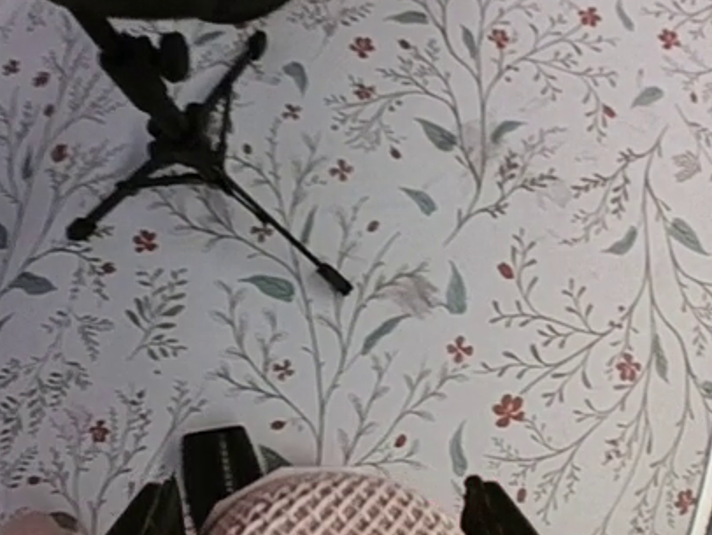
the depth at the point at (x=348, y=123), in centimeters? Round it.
around 38 centimeters

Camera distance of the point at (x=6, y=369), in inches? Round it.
around 14 inches

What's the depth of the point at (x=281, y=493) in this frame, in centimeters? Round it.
around 8 centimeters

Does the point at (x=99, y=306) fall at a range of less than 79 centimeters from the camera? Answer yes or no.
yes

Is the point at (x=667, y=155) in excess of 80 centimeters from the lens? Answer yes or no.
no

